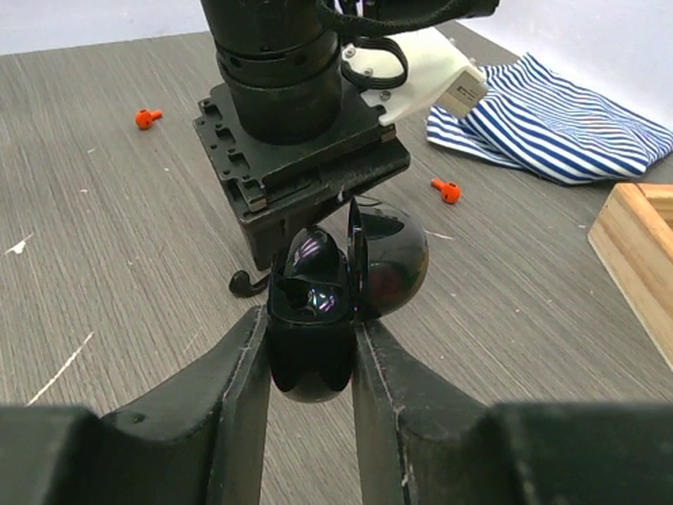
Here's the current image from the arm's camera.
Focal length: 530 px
> How far from the camera would you say the black charging case located at (310, 331) is (cm)?
Somewhere near 11.5 cm.
> does the camera sit more than 20 cm from the surface at (371, 283)
no
> What distance is the surface at (197, 99) from the camera at (cm)?
That's 51.5 cm.
